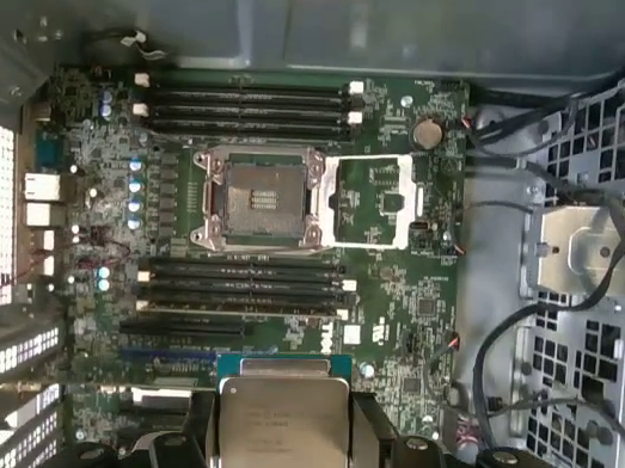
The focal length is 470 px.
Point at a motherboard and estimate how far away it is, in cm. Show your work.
Pixel: (265, 214)
Edge pixels: (62, 252), (455, 263)
Size in the image = √((455 − 62)² + (263 − 252)²) = 393 px
Actual size ≈ 28.6 cm
Distance from the camera = focal length × actual size ÷ size in the image = 470 × 28.6 ÷ 393 = 34.2 cm
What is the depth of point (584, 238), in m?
0.258
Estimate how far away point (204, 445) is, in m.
0.122
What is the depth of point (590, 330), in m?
0.293
